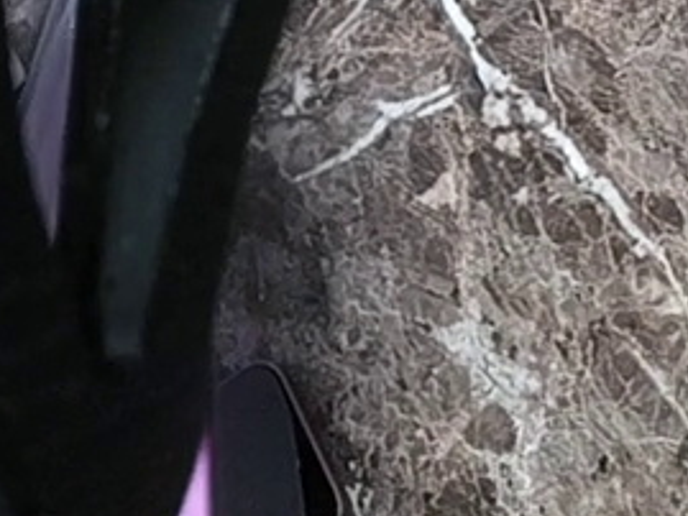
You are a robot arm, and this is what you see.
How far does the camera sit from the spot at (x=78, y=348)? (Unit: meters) 0.050 m
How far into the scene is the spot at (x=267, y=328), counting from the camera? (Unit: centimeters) 32.3 cm
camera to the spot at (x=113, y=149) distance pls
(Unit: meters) 0.061 m
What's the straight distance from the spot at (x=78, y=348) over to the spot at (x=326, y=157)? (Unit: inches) 11.3 in
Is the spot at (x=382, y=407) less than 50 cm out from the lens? yes
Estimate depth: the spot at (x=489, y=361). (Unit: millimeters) 280 mm
